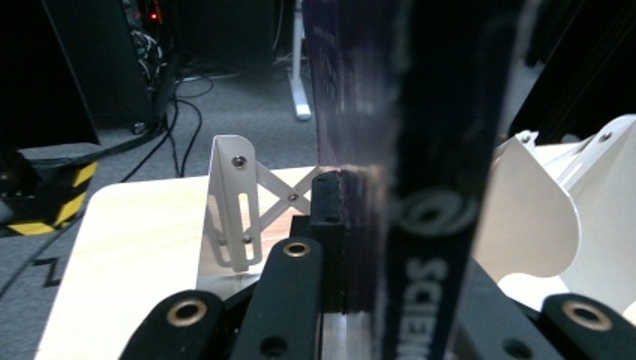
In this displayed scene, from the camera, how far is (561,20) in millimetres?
2085

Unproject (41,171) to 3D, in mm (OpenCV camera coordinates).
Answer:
(-998, -31, 1163)

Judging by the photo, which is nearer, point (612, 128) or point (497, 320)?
point (497, 320)

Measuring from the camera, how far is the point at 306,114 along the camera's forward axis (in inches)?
59.48

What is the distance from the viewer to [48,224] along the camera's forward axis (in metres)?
1.027

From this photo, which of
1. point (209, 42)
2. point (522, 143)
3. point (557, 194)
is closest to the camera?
point (557, 194)

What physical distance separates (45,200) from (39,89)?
363mm

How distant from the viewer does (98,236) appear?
0.336 metres

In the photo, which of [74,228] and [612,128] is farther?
[74,228]

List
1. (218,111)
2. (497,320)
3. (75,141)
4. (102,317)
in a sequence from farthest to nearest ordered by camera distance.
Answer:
(218,111)
(75,141)
(102,317)
(497,320)

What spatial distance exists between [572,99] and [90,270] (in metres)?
1.632

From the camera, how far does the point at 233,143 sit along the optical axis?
206 mm

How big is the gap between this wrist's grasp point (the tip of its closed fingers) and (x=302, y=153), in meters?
1.294

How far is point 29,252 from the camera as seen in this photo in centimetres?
97.0

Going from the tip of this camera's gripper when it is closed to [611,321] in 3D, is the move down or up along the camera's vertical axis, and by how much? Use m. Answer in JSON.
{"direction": "down", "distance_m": 0.018}

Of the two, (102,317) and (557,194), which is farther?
(102,317)

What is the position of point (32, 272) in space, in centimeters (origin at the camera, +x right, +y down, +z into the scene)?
(-82.1, 26.4, 92.8)

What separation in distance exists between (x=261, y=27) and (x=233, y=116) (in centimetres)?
45.3

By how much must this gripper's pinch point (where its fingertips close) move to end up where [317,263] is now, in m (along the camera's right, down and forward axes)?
(-0.010, 0.010, -0.043)

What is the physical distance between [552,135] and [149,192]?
1592 millimetres

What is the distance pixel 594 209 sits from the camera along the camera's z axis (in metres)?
0.305

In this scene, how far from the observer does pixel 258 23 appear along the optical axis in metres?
1.558

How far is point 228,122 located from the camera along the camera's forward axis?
151.3 centimetres

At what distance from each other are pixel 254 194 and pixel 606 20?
4.929ft

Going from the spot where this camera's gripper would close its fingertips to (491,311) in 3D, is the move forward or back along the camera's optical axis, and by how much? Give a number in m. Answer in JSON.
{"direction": "back", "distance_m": 0.056}

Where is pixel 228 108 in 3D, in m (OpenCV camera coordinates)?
(-0.435, -0.349, 1.582)

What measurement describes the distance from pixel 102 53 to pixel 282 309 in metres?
1.425
